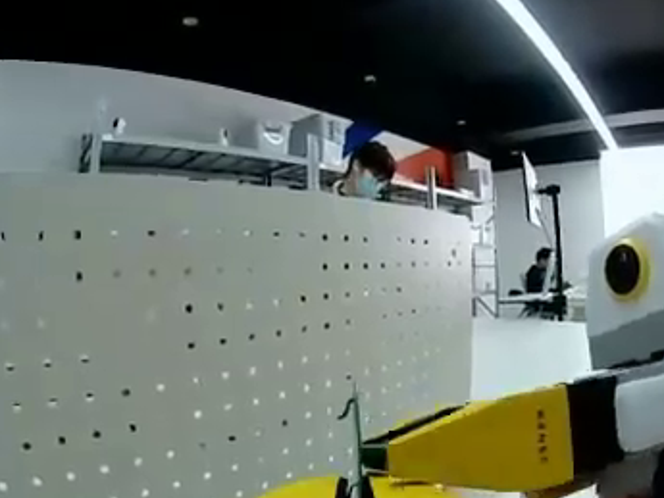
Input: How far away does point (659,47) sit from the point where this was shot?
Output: 2.43 metres
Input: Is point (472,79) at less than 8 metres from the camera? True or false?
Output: true
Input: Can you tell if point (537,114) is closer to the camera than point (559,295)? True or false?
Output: false
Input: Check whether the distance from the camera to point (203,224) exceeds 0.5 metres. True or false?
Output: false
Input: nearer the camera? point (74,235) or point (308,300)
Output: point (74,235)
